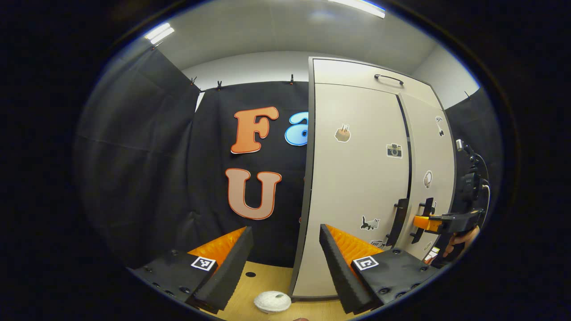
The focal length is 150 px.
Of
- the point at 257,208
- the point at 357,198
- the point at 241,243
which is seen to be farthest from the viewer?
the point at 257,208

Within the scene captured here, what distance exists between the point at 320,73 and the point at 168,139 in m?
0.782

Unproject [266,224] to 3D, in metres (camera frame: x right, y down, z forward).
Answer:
(-0.109, 0.395, 0.718)

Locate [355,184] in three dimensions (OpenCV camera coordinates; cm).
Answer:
(15.5, 5.7, 28.6)

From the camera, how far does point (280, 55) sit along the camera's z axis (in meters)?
1.097

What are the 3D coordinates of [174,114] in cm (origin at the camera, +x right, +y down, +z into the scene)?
(-62.9, -30.4, 58.1)

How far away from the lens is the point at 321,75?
34.4cm

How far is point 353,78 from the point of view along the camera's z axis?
0.326m

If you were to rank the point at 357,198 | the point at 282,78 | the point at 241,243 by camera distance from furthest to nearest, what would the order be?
the point at 282,78, the point at 357,198, the point at 241,243

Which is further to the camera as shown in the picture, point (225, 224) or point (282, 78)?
point (282, 78)

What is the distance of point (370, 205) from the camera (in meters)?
0.272

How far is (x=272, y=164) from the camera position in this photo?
2.383ft

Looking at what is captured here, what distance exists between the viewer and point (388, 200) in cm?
26.5

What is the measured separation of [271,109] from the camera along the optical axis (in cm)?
77.5

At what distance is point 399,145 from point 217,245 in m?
0.417

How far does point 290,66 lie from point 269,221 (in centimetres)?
139.9

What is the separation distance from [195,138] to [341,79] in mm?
808

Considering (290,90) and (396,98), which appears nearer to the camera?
(396,98)

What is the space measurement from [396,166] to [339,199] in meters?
0.174

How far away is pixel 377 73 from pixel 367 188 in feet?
1.423

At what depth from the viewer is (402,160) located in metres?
0.270

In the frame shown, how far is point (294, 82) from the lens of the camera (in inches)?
32.13

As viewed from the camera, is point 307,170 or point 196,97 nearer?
point 307,170
